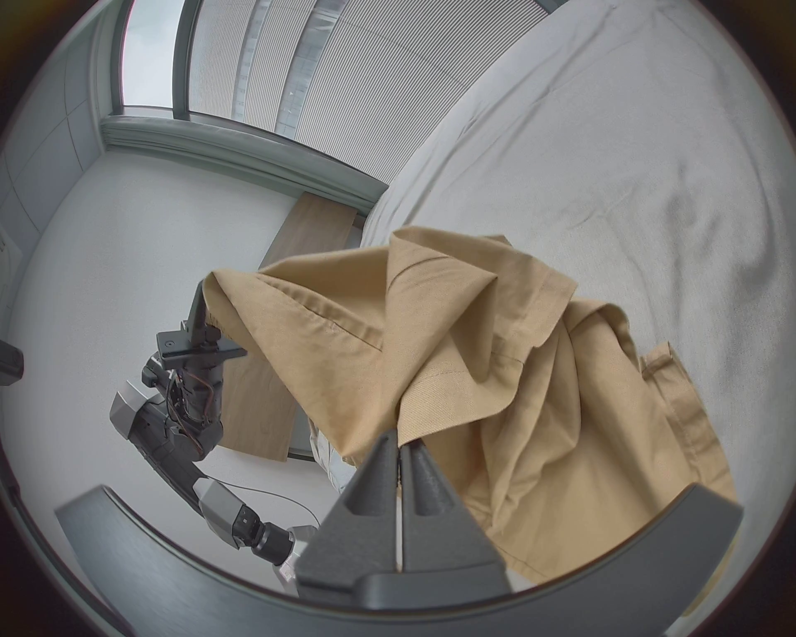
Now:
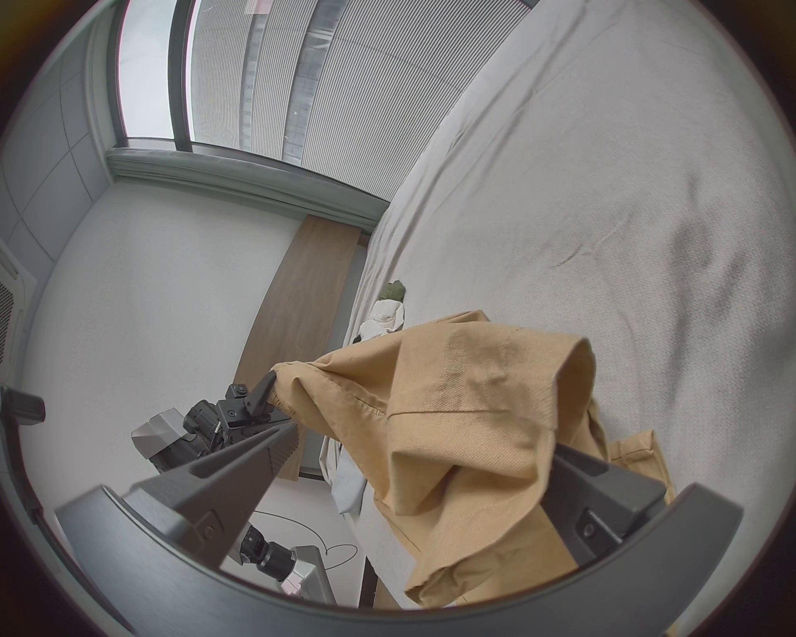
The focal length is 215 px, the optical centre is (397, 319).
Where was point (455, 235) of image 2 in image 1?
[471, 207]
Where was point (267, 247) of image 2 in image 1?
[261, 222]
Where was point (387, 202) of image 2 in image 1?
[385, 184]
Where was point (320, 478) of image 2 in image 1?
[310, 459]
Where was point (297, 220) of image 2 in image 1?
[293, 197]
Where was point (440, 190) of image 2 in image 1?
[451, 169]
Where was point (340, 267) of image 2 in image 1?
[336, 246]
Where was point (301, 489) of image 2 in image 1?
[291, 470]
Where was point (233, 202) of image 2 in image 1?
[227, 175]
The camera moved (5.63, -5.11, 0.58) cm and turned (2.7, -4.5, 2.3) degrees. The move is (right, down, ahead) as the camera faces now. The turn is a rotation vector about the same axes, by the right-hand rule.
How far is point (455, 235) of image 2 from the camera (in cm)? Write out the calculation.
Match in image 1: (471, 207)
Lens distortion: too large to triangulate
Depth by eye ≈ 35.1 cm
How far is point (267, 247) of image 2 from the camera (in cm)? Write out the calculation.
Match in image 1: (261, 222)
Lens distortion: too large to triangulate
Depth by eye ≈ 118.5 cm
